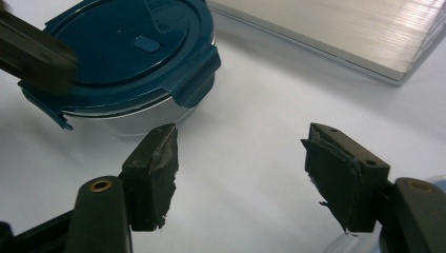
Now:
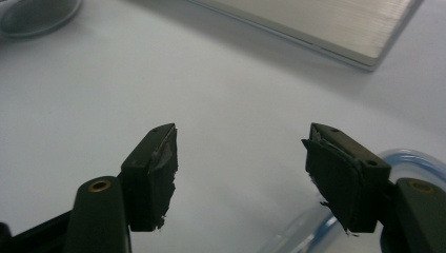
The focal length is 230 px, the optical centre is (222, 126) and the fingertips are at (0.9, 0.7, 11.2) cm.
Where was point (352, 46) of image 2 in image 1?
[379, 60]
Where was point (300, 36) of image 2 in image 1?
[323, 47]
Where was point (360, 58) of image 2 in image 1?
[387, 72]
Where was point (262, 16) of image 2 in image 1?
[284, 26]
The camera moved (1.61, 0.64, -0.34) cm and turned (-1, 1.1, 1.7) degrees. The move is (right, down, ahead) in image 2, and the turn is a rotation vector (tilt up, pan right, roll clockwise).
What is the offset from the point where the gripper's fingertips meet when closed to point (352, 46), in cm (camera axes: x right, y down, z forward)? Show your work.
In image 1: (379, 60)
Lens distortion: small
Corrected for the turn = (379, 60) rotated by (1, -1.1, -1.7) degrees = (371, 52)
Parallax in x = 371 − 352 = 19 px
Pixels from centre = 371 − 222 = 149 px
Depth = (focal length × move right − pixels from centre × move ahead) / parallax = (230 × 1.61 − 149 × (-0.34)) / 19 = (370.3 − (-50.66)) / 19 = 420.96 / 19 = 22.2 cm
Right of the camera ≈ 12.7 cm
Down from the camera ≈ -7.7 cm
From the fingertips = (right, down, depth) − fingertips = (12.7, -7.7, 22.2) − (0.9, 0.7, 11.2) = (11.8, -8.4, 11.0) cm
Between the fingers? no
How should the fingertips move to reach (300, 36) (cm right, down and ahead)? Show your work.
In image 1: (323, 47)
Lens distortion: small
Corrected for the turn = (323, 47) rotated by (1, -1.1, -1.7) degrees = (316, 40)
Parallax in x = 316 − 300 = 16 px
Pixels from centre = 316 − 222 = 94 px
Depth = (focal length × move right − pixels from centre × move ahead) / parallax = (230 × 1.61 − 94 × (-0.34)) / 16 = (370.3 − (-31.96)) / 16 = 402.26 / 16 = 25.1 cm
Right of the camera = (x − centre x) × depth / focal length = (300 − 222) × 25.1 / 230 = 8.5 cm
Down from the camera = (y − centre y) × depth / focal length = (36 − 126) × 25.1 / 230 = -9.8 cm
From the fingertips = (right, down, depth) − fingertips = (8.5, -9.8, 25.1) − (0.9, 0.7, 11.2) = (7.6, -10.5, 13.9) cm
Between the fingers? no
